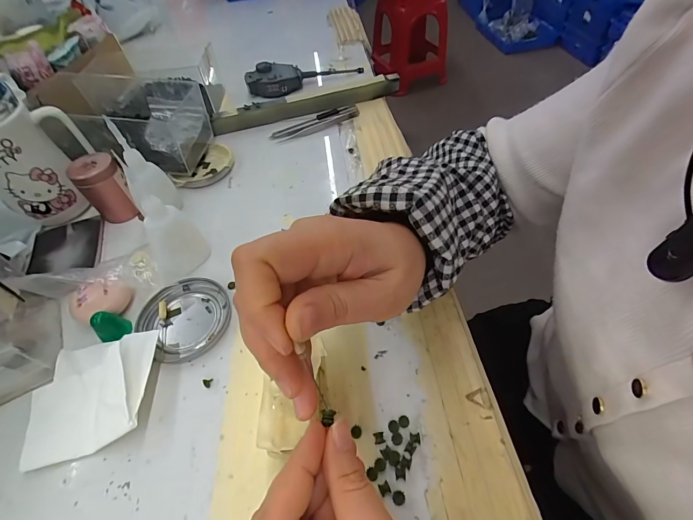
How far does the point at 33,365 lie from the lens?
0.261 metres

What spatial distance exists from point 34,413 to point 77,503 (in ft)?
0.257

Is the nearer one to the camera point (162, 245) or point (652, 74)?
point (652, 74)

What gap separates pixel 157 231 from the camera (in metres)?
0.295

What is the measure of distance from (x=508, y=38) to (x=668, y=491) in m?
2.744

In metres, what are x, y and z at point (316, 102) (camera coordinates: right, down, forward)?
(-0.043, -0.225, 0.488)

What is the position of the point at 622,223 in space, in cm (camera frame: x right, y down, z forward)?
(17.2, -2.3, 21.3)

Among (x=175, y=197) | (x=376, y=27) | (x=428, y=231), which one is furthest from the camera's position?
(x=376, y=27)

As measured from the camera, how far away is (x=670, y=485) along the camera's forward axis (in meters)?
0.176

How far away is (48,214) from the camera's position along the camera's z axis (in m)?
0.375

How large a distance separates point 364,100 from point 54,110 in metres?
0.375

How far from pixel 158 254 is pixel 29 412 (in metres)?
0.149

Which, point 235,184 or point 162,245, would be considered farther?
point 235,184

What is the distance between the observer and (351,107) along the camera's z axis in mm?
499

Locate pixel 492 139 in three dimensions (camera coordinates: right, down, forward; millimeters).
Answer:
(137, -113, 320)

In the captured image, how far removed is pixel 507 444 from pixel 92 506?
27.7 cm

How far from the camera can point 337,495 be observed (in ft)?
0.474

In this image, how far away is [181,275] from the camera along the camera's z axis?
0.332 m

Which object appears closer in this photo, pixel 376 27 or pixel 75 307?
pixel 75 307

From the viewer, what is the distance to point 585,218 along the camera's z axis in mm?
240

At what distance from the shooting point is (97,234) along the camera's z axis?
373 mm

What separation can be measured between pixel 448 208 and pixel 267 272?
0.414ft

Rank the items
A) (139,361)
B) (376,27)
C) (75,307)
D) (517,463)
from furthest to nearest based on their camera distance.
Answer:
1. (376,27)
2. (75,307)
3. (139,361)
4. (517,463)
